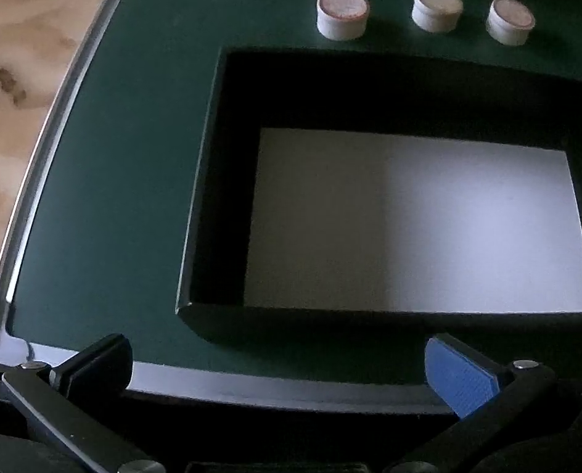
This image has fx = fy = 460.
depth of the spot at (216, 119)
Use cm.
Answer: Approximately 23.0 cm.
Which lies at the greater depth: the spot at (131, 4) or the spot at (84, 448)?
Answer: The more distant is the spot at (131, 4).
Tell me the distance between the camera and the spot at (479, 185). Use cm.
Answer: 27.6 cm or so.
